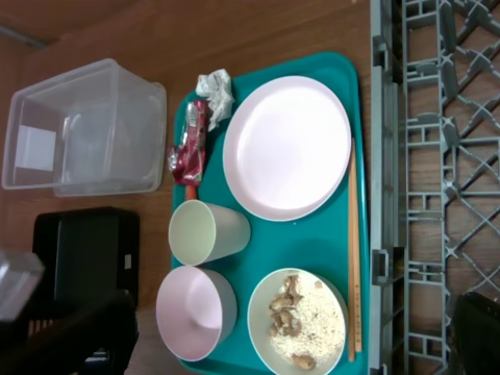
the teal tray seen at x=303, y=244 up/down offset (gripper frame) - 17.3 cm down
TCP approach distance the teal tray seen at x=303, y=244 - 28.6 cm
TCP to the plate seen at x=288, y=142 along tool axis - 36.3 cm
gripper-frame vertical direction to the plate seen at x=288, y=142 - down
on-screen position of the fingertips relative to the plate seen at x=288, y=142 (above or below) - below
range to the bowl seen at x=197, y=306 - 49.5 cm
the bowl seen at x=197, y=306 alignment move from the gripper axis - 14.6 cm to the left and 29.6 cm down
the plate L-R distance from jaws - 1.2 cm to the left
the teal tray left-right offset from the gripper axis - 0.9 cm to the right
